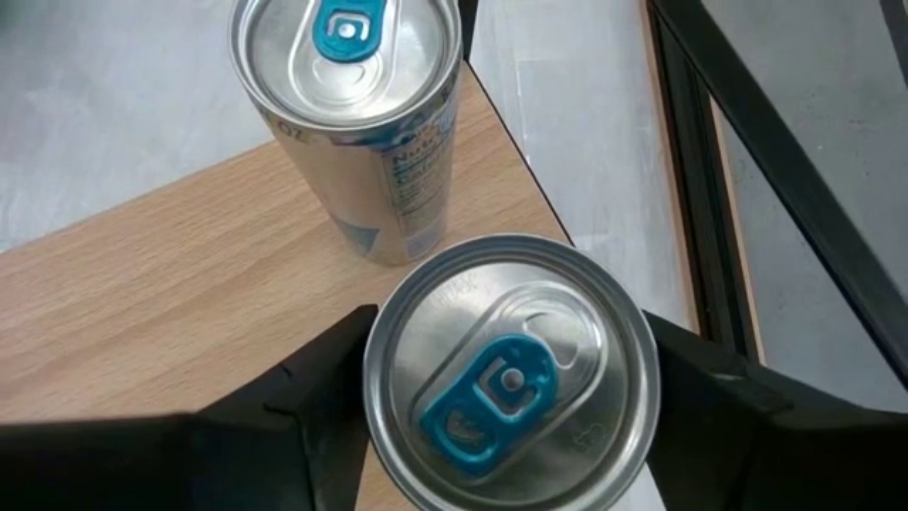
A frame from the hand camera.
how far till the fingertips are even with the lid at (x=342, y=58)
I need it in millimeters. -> 17 mm
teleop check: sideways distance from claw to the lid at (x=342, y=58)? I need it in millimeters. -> Left by 35 mm
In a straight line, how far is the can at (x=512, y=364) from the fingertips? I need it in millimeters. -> 28 mm
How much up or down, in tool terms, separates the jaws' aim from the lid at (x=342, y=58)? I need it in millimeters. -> Up by 61 mm
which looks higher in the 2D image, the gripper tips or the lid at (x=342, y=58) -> The lid at (x=342, y=58)
